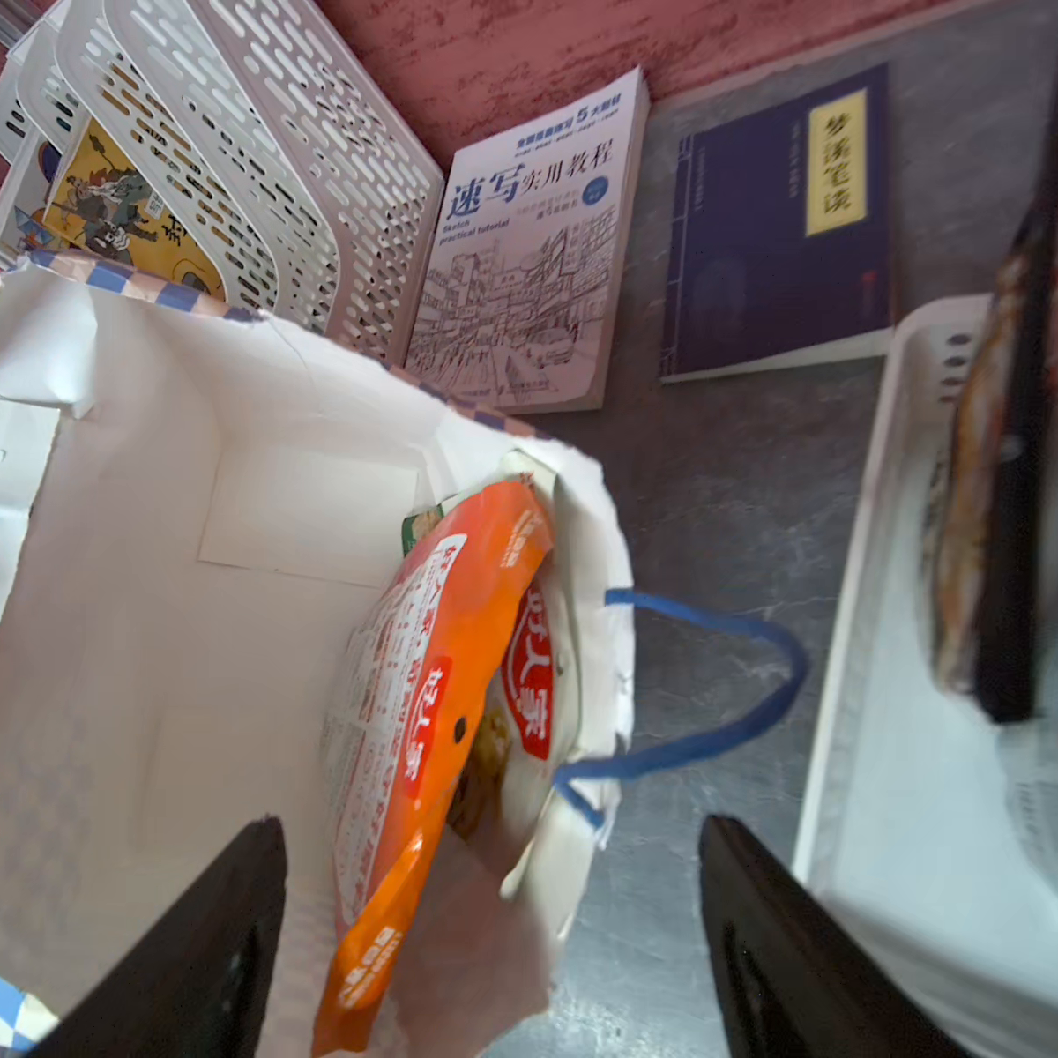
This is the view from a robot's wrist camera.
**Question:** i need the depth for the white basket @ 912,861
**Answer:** Close to 10.5in.

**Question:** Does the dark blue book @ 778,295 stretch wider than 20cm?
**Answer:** No

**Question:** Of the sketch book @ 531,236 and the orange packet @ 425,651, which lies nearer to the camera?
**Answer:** Going with the orange packet.

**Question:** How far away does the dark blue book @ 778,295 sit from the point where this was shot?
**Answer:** Estimated at 14.4in.

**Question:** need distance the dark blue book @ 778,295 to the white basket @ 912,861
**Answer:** About 11.4in.

